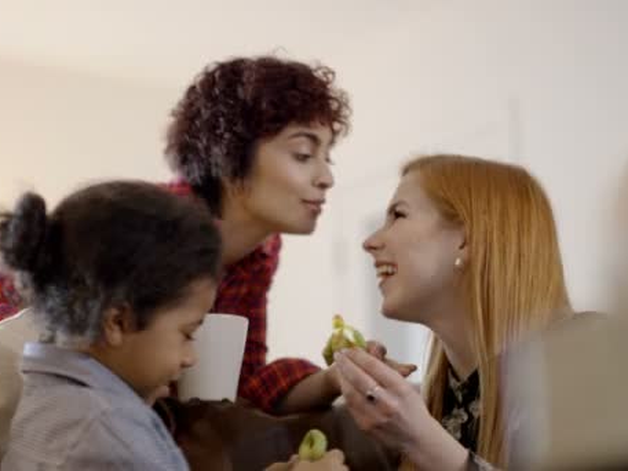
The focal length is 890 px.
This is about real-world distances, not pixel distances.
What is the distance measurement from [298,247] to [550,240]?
2739 mm

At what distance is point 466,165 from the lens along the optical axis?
130 centimetres

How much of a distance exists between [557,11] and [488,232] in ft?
5.78

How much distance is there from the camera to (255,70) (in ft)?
5.24

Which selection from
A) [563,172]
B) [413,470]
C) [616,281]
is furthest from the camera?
[563,172]

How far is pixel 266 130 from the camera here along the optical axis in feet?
5.14

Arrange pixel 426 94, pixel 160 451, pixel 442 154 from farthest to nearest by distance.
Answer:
1. pixel 426 94
2. pixel 442 154
3. pixel 160 451

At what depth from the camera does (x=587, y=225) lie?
267mm

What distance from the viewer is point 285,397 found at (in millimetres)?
1310

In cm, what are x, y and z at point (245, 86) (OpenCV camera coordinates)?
(-12, -27, 158)

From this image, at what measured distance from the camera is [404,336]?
320 cm

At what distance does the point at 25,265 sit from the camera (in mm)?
877

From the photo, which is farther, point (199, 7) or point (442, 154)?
point (199, 7)

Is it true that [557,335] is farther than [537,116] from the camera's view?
No

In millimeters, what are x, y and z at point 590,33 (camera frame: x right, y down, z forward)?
(813, -595, 2642)

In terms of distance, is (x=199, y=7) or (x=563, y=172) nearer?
(x=563, y=172)

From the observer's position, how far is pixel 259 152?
1.56m

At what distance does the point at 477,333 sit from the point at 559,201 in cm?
159

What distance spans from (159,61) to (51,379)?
314 cm

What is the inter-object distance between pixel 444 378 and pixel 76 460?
66 cm

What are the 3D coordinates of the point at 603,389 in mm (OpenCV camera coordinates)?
(70, 37, 216)

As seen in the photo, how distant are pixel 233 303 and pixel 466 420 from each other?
18.4 inches

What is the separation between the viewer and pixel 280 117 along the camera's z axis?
1544 mm
